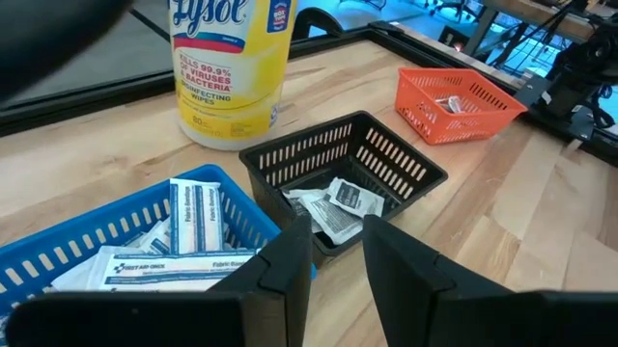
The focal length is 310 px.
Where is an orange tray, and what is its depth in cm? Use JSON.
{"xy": [463, 100], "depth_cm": 51.2}
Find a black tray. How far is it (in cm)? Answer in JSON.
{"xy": [362, 155], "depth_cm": 35.4}
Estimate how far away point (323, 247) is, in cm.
21.7
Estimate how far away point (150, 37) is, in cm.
224.3
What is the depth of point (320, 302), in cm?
23.9
